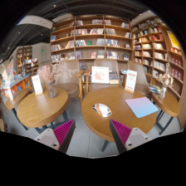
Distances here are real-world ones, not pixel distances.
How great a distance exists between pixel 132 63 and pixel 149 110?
1.078 metres

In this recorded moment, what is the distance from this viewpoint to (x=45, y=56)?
469.0 centimetres

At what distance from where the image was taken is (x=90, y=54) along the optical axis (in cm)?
204.9

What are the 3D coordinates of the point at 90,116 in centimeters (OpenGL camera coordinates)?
(-1.7, -13.7, -40.0)

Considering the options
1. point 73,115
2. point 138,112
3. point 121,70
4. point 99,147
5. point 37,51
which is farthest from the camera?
point 37,51

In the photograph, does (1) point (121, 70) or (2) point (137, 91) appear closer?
(2) point (137, 91)

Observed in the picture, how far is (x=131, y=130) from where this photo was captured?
9.1 cm

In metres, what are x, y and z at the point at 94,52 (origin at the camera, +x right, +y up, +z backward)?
(0.036, 1.224, -1.993)

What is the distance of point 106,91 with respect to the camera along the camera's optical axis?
67.9cm

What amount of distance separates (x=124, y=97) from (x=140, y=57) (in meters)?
3.452

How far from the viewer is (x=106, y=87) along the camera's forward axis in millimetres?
760

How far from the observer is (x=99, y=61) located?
47.41 inches

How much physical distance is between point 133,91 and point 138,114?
32.3 centimetres

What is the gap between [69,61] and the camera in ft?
3.959

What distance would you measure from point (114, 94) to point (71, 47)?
1.859 m

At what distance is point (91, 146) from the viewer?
2.160 ft

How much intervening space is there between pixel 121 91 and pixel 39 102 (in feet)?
2.527

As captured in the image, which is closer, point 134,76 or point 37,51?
point 134,76

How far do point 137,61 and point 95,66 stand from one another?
3.028 meters

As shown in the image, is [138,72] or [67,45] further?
[67,45]

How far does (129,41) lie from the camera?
1672 millimetres

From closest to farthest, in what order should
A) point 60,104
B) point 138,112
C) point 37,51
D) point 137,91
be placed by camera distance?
point 138,112
point 60,104
point 137,91
point 37,51

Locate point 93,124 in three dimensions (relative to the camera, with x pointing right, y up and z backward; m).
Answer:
(0.002, -0.162, -0.352)
